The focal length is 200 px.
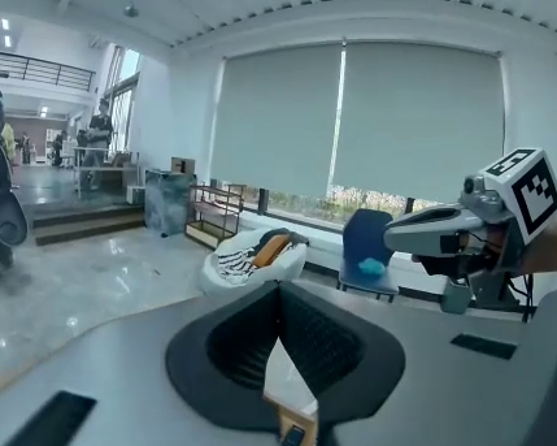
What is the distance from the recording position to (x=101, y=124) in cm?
248.5

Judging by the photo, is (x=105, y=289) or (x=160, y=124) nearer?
(x=105, y=289)

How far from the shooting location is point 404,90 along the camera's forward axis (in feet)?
5.263

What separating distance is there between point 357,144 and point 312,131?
55.2 cm

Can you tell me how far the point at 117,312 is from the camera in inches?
46.33

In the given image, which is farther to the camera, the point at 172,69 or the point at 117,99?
the point at 117,99

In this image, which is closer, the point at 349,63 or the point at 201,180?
the point at 349,63

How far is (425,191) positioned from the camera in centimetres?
178.5

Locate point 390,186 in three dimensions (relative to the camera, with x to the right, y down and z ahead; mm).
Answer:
(1201, -360, 1931)

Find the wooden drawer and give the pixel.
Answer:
(299, 444)

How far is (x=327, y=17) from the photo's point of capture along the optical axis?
1484mm

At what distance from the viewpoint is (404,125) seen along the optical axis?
67.38 inches

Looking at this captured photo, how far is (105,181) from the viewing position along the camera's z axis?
294.8 centimetres

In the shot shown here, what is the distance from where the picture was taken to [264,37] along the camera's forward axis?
192.9 cm

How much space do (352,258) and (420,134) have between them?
1485 mm

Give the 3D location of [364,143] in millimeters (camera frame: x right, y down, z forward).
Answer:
(945, -842, 1937)

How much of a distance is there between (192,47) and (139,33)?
0.947 metres

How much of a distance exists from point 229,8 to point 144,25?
57.05 inches
